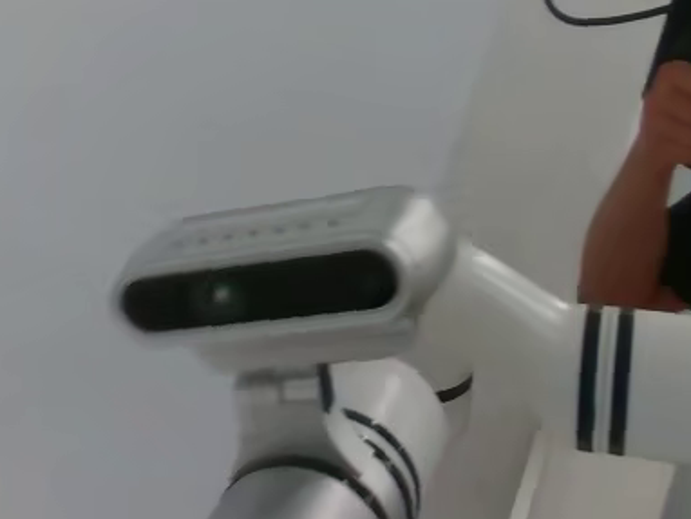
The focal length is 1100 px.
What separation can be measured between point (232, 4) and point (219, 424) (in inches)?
10.94

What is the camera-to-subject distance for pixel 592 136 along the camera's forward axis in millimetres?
1665

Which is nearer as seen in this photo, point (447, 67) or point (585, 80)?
point (447, 67)

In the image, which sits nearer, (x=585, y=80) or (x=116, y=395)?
(x=116, y=395)

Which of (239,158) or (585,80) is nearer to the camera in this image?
(239,158)

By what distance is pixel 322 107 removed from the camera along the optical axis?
28.90 inches

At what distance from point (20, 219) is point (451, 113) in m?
0.295

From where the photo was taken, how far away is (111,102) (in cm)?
71.4

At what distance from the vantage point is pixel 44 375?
70.6 centimetres

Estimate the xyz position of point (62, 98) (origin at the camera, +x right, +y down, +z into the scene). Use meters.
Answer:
(-0.185, -0.105, 0.710)

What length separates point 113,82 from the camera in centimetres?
71.5

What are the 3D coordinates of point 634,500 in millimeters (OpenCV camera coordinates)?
(411, 344, 1623)

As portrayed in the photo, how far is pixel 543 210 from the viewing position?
1.652 m

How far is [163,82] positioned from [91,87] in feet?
0.155

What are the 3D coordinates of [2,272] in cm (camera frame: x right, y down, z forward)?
(-22.2, 0.8, 70.4)

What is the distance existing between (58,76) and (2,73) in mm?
36

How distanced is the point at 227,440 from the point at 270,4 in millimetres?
290

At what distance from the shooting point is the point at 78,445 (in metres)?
0.708

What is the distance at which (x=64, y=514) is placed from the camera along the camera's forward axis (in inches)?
27.82

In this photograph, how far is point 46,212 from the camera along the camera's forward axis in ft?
2.323

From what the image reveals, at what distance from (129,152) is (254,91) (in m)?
0.092
